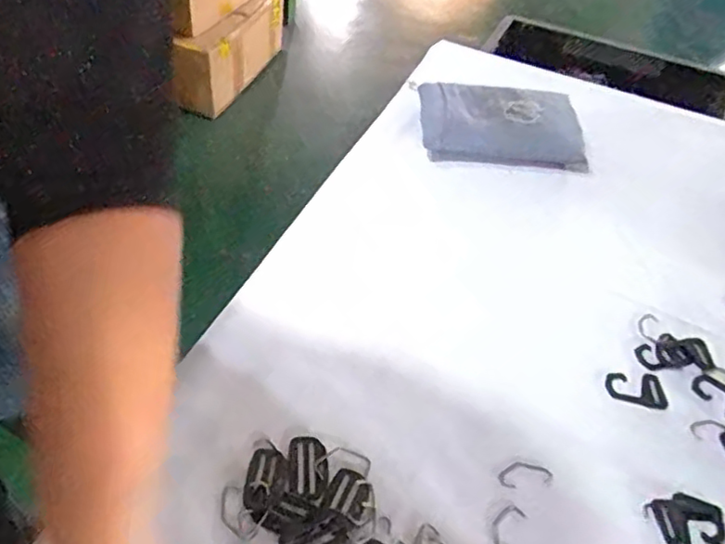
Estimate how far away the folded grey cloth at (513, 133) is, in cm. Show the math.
Opposite edges: (420, 121), (583, 133)
Actual size ≈ 17.6 cm
Apparent size = √((583 − 420)² + (133 − 121)²) = 163 px
Focal length ≈ 630 px
Depth = focal length × actual size / apparent size = 630 × 17.6 / 163 = 68.0 cm
